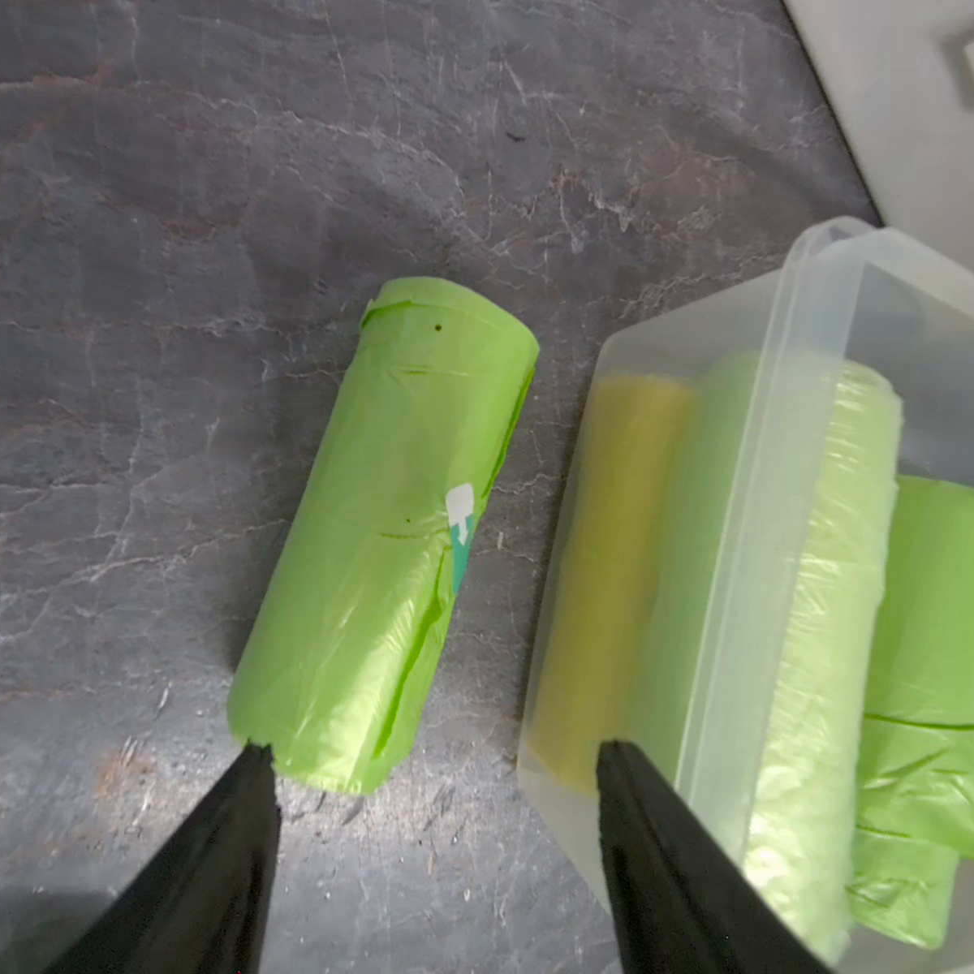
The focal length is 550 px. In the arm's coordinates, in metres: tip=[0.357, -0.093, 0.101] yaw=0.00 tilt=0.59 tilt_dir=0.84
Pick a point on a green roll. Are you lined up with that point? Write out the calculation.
Green roll: pixel (334, 678)
Where the gripper would land: (358, 685)
Error right in the picture: about -0.006 m
Error up in the picture: about 0.002 m
Picture right, in the arm's axes = (cos(yaw), sin(yaw)) = (cos(0.00), sin(0.00)) = (1.000, 0.000)
Picture up, in the arm's axes = (-sin(yaw), cos(yaw)) = (0.000, 1.000)
Move = error right * picture right + error up * picture up = -0.006 * (1.000, 0.000) + 0.002 * (0.000, 1.000) = (-0.006, 0.002) m
Goal = tip + move = (0.357, -0.093) + (-0.006, 0.002) = (0.351, -0.091) m
Distance to move = sqrt((-0.006)^2 + 0.002^2) = 0.006 m
Lined up (within 0.02 m)? 0.006 < 0.02, so yes
